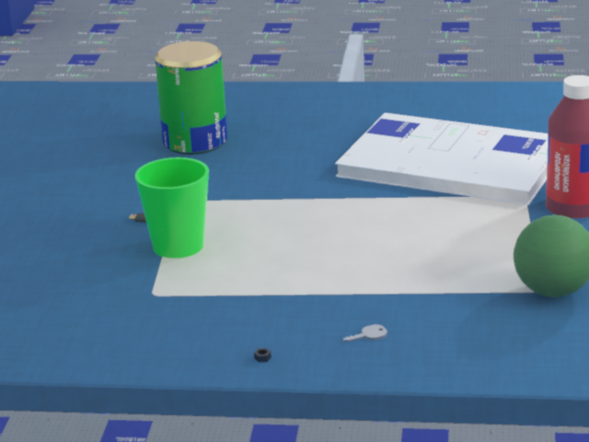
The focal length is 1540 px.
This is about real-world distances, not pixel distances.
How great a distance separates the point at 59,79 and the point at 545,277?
3.131 meters

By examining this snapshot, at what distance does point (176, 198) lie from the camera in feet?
4.813

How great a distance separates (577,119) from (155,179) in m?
0.417

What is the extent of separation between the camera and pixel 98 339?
137.6 centimetres

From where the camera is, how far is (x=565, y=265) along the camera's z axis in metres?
1.361

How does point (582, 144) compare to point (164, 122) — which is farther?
point (164, 122)

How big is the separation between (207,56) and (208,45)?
0.035 meters

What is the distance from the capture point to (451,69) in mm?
4268

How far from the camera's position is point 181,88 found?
168.8cm

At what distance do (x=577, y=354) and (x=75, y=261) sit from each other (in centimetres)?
50.1

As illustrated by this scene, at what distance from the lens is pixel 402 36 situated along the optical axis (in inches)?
178.06

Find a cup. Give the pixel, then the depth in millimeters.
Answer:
(174, 204), 1471 millimeters

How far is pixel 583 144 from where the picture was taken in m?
1.508

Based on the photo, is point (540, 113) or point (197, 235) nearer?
point (197, 235)

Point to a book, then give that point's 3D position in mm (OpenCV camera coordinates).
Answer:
(449,158), at (166, -66, 1647)

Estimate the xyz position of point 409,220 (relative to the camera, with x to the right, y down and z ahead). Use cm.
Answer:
(11.6, 0.0, 155.6)

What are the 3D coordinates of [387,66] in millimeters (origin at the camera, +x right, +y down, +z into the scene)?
(261, -431, 4309)

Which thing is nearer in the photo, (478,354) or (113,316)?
(478,354)

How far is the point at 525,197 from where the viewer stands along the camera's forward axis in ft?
5.166
